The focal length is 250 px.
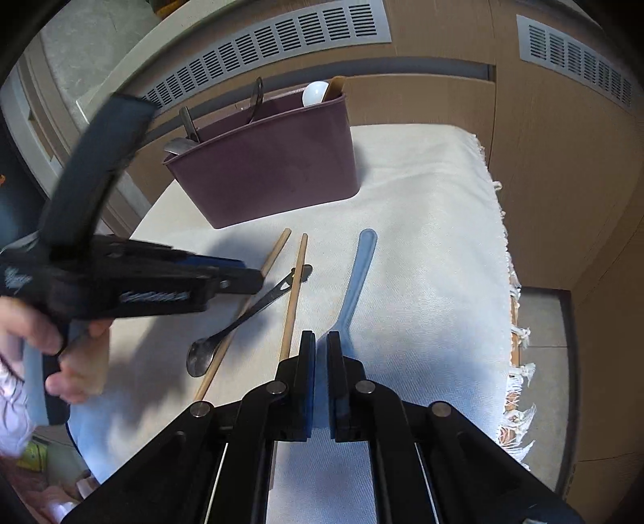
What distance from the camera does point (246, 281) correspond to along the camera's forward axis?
17.0 centimetres

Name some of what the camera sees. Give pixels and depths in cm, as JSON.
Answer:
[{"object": "blue plastic spoon", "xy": [359, 274], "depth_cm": 18.5}]

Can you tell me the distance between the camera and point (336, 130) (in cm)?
18.3

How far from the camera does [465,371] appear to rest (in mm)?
122

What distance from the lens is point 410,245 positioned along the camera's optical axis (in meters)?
0.186

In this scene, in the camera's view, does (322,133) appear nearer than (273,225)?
Yes

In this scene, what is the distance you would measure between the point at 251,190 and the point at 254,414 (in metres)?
0.214

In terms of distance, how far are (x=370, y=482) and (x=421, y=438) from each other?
0.247ft

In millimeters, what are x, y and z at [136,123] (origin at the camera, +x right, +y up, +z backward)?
(-79, 64, -69)

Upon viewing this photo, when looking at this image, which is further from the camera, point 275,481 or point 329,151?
point 329,151

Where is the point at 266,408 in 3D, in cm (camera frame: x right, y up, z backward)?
(-1.7, -4.1, -6.7)

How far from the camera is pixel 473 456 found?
4.4 centimetres

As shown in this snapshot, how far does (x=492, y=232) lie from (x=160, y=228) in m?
0.425

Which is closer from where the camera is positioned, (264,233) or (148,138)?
(264,233)

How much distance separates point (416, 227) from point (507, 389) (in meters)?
0.144

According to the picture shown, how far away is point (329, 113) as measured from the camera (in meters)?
0.170

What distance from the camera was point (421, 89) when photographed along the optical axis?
267mm

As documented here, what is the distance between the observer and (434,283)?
161 millimetres
